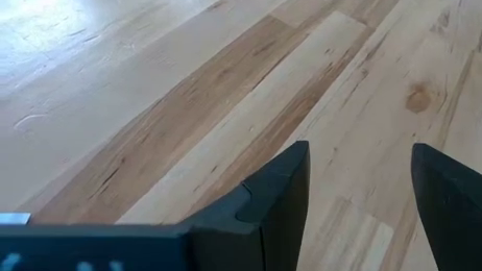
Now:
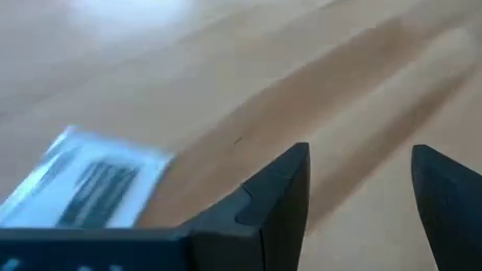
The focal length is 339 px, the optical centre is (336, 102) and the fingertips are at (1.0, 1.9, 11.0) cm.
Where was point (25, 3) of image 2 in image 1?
out of view
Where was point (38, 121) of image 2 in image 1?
out of view
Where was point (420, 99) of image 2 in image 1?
[310, 82]
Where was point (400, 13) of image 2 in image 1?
[278, 7]
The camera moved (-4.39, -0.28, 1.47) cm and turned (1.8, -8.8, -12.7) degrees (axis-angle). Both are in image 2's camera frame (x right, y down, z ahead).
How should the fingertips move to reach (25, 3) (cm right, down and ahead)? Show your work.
Same point in image 1: out of view, so can't triangulate
Depth ≈ 23.0 cm
Right of the camera ≈ -21.4 cm
Down from the camera ≈ -6.8 cm
Offset = (right, down, depth) - fingertips = (-21.4, -6.8, 23.0) - (1.0, 1.9, 11.0) = (-22.4, -8.7, 12.0) cm
Between the fingers? no
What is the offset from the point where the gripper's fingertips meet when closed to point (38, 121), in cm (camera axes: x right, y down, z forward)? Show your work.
Same point in image 1: out of view, so can't triangulate
Depth ≈ 18.3 cm
Right of the camera ≈ -16.3 cm
Down from the camera ≈ 1.0 cm
Offset = (right, down, depth) - fingertips = (-16.3, 1.0, 18.3) - (1.0, 1.9, 11.0) = (-17.3, -0.9, 7.3) cm
Between the fingers? no
